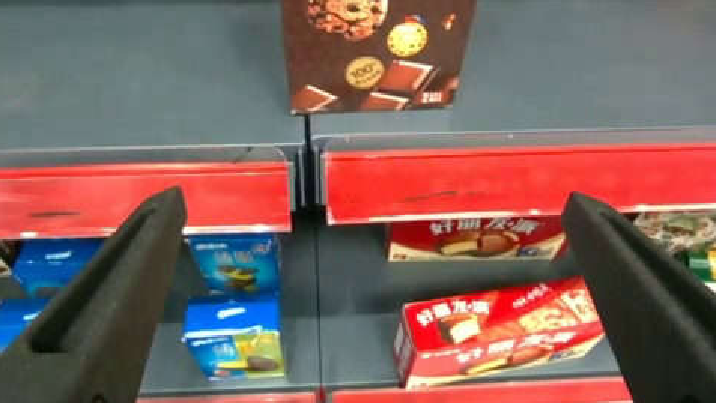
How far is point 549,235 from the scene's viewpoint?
667 mm

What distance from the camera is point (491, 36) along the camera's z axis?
331 millimetres

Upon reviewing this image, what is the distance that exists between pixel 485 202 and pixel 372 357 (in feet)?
1.234

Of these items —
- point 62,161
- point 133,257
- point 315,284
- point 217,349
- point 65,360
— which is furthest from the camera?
point 315,284

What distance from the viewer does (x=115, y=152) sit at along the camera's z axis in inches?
10.19

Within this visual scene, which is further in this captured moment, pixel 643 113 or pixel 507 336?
pixel 507 336

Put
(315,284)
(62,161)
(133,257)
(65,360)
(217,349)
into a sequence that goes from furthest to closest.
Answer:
(315,284)
(217,349)
(62,161)
(133,257)
(65,360)

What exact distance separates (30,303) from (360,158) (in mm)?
418

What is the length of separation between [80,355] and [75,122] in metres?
0.235

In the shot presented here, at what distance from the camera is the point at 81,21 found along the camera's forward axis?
32.6 centimetres

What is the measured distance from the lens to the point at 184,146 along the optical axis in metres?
0.263

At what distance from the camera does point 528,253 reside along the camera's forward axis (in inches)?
27.46

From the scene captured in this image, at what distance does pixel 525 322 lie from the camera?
0.539 m

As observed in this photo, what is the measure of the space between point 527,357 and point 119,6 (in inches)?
21.30

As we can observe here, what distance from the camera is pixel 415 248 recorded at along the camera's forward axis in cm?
67.4

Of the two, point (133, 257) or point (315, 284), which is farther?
point (315, 284)

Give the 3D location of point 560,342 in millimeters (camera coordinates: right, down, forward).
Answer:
(233, 163, 566)

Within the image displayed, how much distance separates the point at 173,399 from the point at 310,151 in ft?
1.418

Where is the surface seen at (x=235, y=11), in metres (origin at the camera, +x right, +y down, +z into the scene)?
(-0.085, -0.132, 0.342)

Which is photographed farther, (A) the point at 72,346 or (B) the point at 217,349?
(B) the point at 217,349

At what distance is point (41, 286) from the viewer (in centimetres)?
52.7

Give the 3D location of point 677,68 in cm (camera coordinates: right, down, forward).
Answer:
(20.0, -8.3, 31.5)
